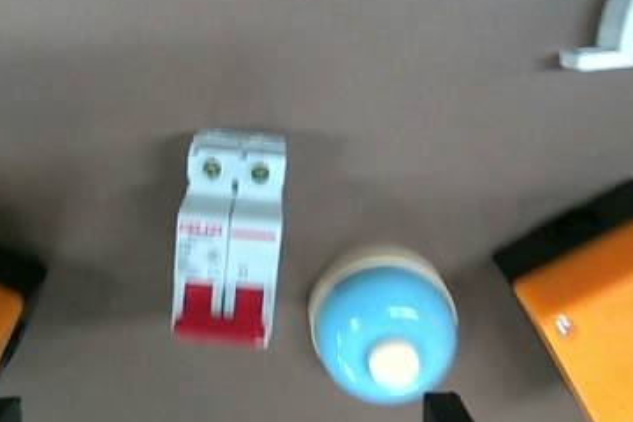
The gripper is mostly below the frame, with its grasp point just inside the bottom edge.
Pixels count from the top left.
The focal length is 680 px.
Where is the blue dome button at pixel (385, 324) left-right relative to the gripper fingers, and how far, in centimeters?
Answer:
Right 5.8 centimeters
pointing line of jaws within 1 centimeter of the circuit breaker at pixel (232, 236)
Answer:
No
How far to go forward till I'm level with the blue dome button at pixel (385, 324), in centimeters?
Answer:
Roughly 10.1 centimeters
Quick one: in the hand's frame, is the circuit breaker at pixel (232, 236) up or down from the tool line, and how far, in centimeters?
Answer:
Up 2.5 centimeters
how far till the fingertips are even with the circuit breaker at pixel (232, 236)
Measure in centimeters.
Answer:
Roughly 7.2 centimeters
